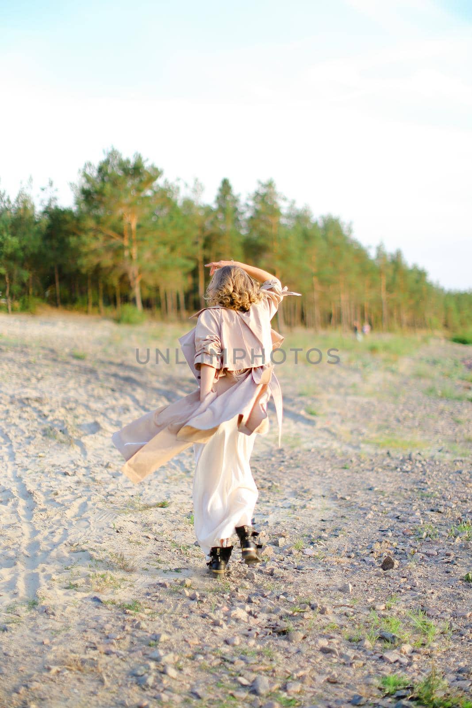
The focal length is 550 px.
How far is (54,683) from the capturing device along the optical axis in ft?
8.68

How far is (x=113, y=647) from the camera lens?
2.97 meters

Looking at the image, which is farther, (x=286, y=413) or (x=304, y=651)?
(x=286, y=413)

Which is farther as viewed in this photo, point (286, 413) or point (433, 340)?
point (433, 340)

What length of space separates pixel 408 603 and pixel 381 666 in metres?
0.90

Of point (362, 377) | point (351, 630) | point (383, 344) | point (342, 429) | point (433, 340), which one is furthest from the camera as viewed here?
point (433, 340)

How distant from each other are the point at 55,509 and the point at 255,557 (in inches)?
92.0

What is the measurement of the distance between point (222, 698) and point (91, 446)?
542 cm

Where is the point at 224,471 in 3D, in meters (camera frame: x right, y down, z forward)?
(-0.08, 0.86, 4.05)

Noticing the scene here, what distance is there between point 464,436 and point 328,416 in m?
2.76

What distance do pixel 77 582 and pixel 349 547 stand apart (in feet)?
7.87

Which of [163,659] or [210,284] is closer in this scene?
[163,659]

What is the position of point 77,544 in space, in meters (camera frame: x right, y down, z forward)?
(-1.31, 1.57, 4.57)

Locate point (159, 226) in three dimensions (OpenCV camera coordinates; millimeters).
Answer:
(-4099, -6836, 29703)

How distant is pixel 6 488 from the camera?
19.0 feet

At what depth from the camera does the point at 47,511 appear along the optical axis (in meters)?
5.26

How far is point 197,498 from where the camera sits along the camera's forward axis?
13.3ft

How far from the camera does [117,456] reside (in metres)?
7.56

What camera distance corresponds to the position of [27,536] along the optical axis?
467cm

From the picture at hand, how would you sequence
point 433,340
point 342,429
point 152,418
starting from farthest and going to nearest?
point 433,340, point 342,429, point 152,418

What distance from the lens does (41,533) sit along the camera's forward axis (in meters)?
4.76

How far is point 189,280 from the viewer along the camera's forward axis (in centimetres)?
3925

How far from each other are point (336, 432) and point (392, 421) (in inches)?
86.1
